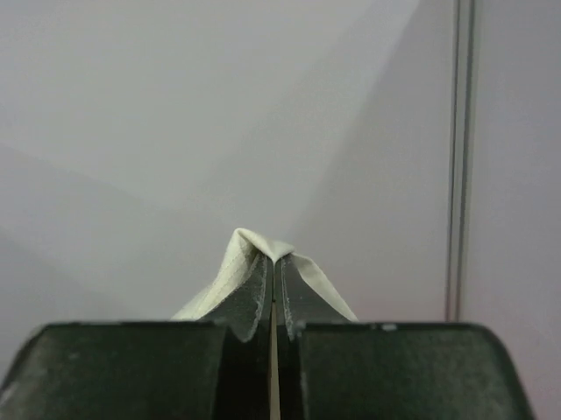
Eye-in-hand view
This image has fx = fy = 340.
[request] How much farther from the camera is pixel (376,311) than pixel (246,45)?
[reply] about 0.209 metres
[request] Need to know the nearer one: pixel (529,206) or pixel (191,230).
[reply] pixel (529,206)
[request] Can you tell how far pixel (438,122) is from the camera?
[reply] about 0.619 metres
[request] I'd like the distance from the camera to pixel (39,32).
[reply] about 0.544 metres
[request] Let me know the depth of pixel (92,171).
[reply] about 0.635 metres
